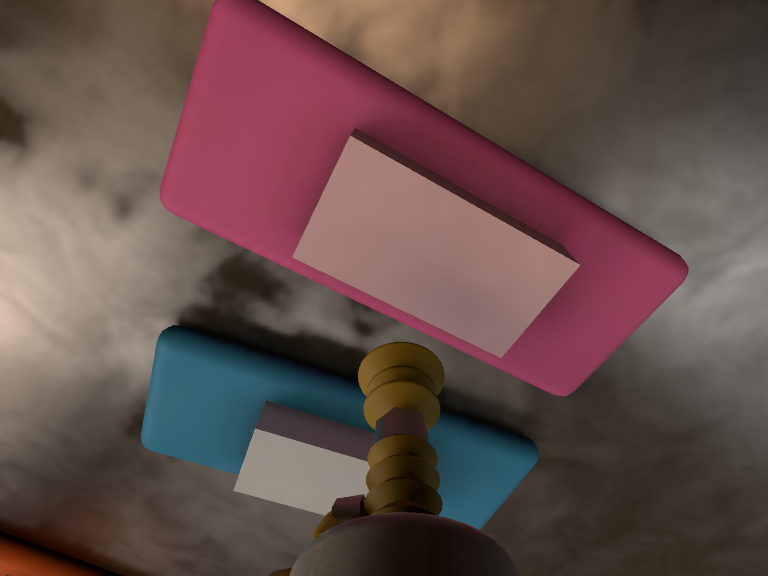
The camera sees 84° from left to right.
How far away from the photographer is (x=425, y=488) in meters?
0.083

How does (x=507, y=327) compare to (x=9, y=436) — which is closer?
(x=507, y=327)

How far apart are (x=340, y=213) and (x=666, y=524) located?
38.4cm

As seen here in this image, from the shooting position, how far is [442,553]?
0.196 ft

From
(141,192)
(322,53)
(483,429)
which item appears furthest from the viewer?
(483,429)

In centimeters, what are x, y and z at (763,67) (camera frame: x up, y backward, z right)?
(10.2, -19.6, 17.6)

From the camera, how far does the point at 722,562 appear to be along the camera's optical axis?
37.8 cm

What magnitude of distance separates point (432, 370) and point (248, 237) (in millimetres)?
141

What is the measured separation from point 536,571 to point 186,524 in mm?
321

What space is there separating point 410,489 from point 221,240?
0.201 m

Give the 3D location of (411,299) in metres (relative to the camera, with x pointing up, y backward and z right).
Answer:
(-0.006, -0.207, 0.013)

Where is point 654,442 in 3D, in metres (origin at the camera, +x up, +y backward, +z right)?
(-0.113, -0.311, 0.199)

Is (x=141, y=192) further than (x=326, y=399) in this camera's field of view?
No

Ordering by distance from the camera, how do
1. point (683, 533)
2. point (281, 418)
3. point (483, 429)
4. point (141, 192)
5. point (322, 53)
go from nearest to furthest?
point (322, 53)
point (141, 192)
point (281, 418)
point (483, 429)
point (683, 533)

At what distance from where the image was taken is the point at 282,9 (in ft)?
0.626

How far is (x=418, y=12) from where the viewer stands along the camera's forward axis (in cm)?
19.0

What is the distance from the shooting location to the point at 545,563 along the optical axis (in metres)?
0.386

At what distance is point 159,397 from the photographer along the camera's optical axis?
0.274 metres

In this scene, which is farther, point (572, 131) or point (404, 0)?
point (572, 131)

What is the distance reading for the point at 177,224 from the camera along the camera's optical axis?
0.241m

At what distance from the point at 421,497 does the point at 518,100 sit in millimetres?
189

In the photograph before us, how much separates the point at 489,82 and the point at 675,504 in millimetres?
359

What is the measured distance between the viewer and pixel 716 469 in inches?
12.69
